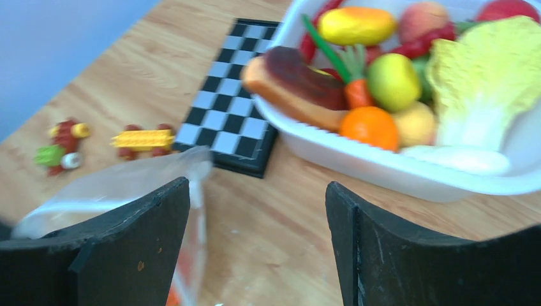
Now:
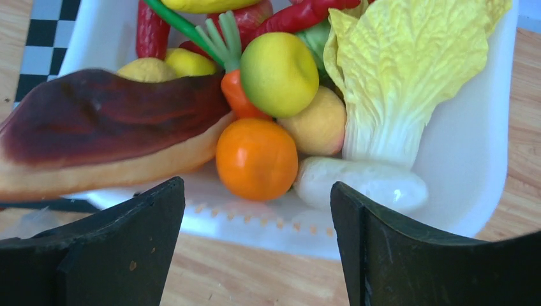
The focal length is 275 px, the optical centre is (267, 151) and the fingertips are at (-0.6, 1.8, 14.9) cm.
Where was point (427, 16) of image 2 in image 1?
[507, 39]
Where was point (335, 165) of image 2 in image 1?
[426, 146]
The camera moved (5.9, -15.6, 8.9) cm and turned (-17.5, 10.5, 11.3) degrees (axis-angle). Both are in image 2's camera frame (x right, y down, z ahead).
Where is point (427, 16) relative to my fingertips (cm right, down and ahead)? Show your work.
Same point in image 1: (507, 39)
Lens distortion: small
Corrected for the turn = (507, 39) rotated by (17.5, -10.5, -11.3) degrees = (433, -98)
Shift in y = -98 − 16 = -114 px
Pixels from centre = -98 − 151 = -249 px
Depth = (focal length × move down − pixels from centre × move ahead) / shift = (275 × (-15.6) − (-249) × 8.9) / (-114) = (-4290 − (-2216.1)) / (-114) = -2073.9 / (-114) = 18.2 cm
Right of the camera ≈ 10.7 cm
Down from the camera ≈ -9.1 cm
From the fingertips = (right, down, depth) − fingertips = (10.7, -9.1, 18.2) − (-0.6, 1.8, 14.9) = (11.3, -10.9, 3.3) cm
Between the fingers? no
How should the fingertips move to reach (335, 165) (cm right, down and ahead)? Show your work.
Same point in image 1: (426, 146)
Lens distortion: small
Corrected for the turn = (426, 146) rotated by (17.5, -10.5, -11.3) degrees = (361, 37)
Shift in y = 37 − 165 = -128 px
Pixels from centre = 37 − 151 = -114 px
Depth = (focal length × move down − pixels from centre × move ahead) / shift = (275 × (-15.6) − (-114) × 8.9) / (-128) = (-4290 − (-1014.6)) / (-128) = -3275.4 / (-128) = 25.6 cm
Right of the camera = (x − centre x) × depth / focal length = (335 − 267) × 25.6 / 275 = 6.3 cm
Down from the camera = (y − centre y) × depth / focal length = (165 − 151) × 25.6 / 275 = 1.3 cm
From the fingertips = (right, down, depth) − fingertips = (6.3, 1.3, 25.6) − (-0.6, 1.8, 14.9) = (6.9, -0.5, 10.7) cm
Between the fingers? no
